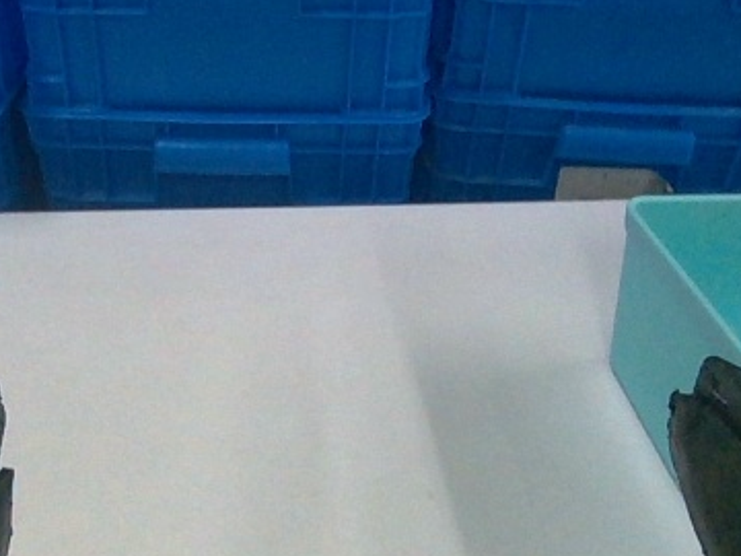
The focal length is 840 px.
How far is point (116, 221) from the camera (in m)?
0.59
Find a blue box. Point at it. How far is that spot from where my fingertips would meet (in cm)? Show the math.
Where the fingertips would meet: at (350, 382), depth ~ 10.0 cm
Blue box: at (103, 157), depth ~ 64.8 cm
Ahead = object depth - fingertip depth = 64.8 - 10.0 = 54.8 cm
Right of the fingertips ~ -14.4 cm
Down from the fingertips ~ -5.1 cm
Distance = sqrt(ahead**2 + right**2 + down**2) = sqrt(54.8**2 + (-14.4)**2 + (-5.1)**2) = 56.9 cm
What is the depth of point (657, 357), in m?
0.40
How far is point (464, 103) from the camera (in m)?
0.67
